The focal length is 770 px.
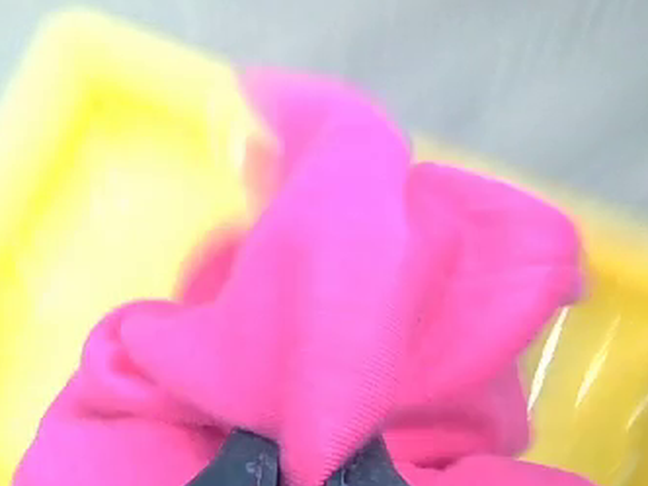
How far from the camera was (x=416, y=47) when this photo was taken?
51.1 centimetres

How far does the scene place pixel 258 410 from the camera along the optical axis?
0.384 feet

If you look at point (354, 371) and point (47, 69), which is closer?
point (354, 371)

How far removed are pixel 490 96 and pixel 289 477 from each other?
0.429 metres

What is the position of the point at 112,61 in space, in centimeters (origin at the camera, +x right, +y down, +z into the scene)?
(-12.8, -10.8, 48.1)

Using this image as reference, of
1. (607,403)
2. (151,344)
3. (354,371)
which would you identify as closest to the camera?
(354,371)

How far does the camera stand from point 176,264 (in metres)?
0.451

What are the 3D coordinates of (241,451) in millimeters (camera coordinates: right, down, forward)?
(-12, 31, 111)

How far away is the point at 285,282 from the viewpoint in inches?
5.07

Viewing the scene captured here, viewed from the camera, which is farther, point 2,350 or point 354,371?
point 2,350

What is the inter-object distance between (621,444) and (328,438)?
14.07 inches

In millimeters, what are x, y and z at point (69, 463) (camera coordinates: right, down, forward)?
(-47, 40, 137)

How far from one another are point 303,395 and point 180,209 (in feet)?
1.195

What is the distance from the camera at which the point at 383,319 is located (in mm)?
124

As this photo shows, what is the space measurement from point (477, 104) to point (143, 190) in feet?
0.706

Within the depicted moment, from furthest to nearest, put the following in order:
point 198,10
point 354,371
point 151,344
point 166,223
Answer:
point 198,10 > point 166,223 > point 151,344 > point 354,371

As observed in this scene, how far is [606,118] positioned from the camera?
19.46 inches

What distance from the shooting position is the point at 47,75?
49.0cm

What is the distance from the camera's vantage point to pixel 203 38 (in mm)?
511

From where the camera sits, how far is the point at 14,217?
0.452 metres

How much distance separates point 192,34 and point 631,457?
372 mm

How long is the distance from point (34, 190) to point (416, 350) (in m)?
0.376
